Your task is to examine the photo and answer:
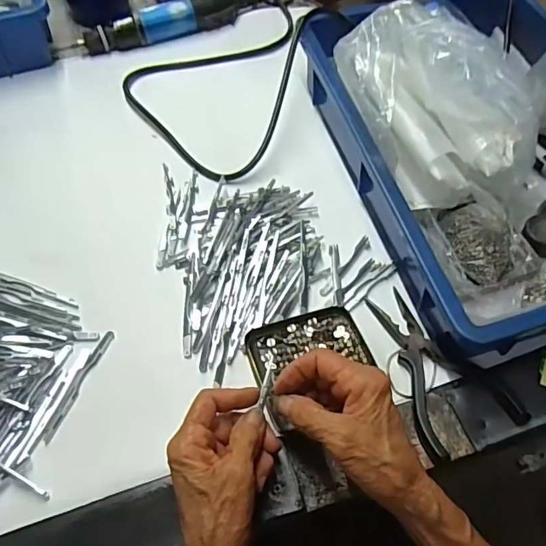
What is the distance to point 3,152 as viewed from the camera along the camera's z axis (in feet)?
1.879

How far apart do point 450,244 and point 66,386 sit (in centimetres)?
36.1

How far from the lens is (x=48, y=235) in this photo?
50.2 cm

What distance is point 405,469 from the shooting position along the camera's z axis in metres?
0.290

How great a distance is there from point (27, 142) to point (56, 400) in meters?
0.328

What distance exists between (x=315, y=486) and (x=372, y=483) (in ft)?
0.274

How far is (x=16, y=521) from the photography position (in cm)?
33.6

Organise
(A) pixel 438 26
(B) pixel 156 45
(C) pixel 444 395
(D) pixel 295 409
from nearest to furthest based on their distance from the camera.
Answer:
1. (D) pixel 295 409
2. (C) pixel 444 395
3. (A) pixel 438 26
4. (B) pixel 156 45

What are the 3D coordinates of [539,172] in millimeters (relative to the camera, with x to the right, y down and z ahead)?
(283, -103, 535)

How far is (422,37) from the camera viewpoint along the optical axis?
0.473 m

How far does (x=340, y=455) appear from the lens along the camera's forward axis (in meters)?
0.288

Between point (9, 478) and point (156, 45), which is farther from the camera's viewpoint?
point (156, 45)

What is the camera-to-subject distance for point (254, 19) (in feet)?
2.416

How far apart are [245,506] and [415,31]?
429mm

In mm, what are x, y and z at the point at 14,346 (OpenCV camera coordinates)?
(-220, 64, 418)

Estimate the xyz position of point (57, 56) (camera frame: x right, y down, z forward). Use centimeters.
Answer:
(-28.5, -28.1, 69.3)

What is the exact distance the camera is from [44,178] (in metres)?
0.545

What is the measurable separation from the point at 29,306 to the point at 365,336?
0.304 m

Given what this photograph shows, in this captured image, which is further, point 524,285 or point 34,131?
point 34,131

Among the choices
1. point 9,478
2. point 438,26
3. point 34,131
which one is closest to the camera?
point 9,478

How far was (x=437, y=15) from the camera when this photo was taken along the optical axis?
1.544ft

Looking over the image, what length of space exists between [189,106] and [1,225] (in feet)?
0.836
